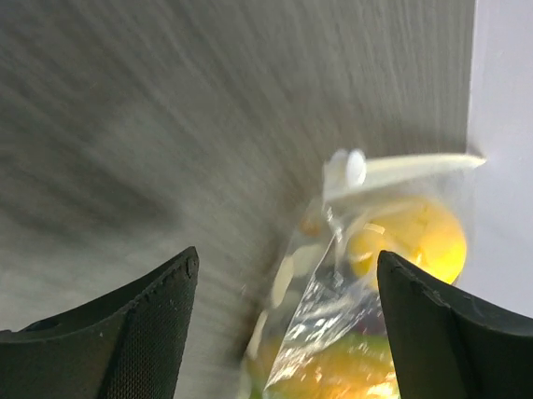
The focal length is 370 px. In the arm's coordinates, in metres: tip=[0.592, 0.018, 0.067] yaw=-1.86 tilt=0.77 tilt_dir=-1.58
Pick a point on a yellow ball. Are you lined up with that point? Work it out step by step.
Yellow ball: pixel (417, 228)
Spot straight below the gripper: (228, 205)
Offset right in the image ≈ 0.095 m
Offset up in the image ≈ -0.039 m
Image right, in the arm's axes = (cos(yaw), sin(yaw)) = (cos(-1.86), sin(-1.86)) = (-0.285, -0.958)
Image up, in the arm's axes = (-sin(yaw), cos(yaw)) = (0.958, -0.285)
Move = offset right * image right + offset up * image up = 0.095 * (-0.285, -0.958) + (-0.039) * (0.958, -0.285) = (-0.064, -0.080) m
New position = tip + move = (0.592, 0.018) + (-0.064, -0.080) = (0.528, -0.062) m
Distance to move = sqrt((-0.064)^2 + (-0.080)^2) = 0.102 m
Lined up (within 0.02 m)? 0.102 >= 0.02, so no
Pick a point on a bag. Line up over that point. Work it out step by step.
Bag: pixel (318, 368)
Spot straight below the gripper: (228, 205)
Offset right in the image ≈ 0.016 m
Offset up in the image ≈ -0.107 m
Image right, in the arm's axes = (cos(yaw), sin(yaw)) = (cos(-1.86), sin(-1.86)) = (-0.285, -0.958)
Image up, in the arm's axes = (-sin(yaw), cos(yaw)) = (0.958, -0.285)
Move = offset right * image right + offset up * image up = 0.016 * (-0.285, -0.958) + (-0.107) * (0.958, -0.285) = (-0.107, 0.015) m
New position = tip + move = (0.592, 0.018) + (-0.107, 0.015) = (0.485, 0.033) m
Distance to move = sqrt((-0.107)^2 + 0.015^2) = 0.108 m
Already lined up (within 0.02 m)? 0.108 >= 0.02, so no
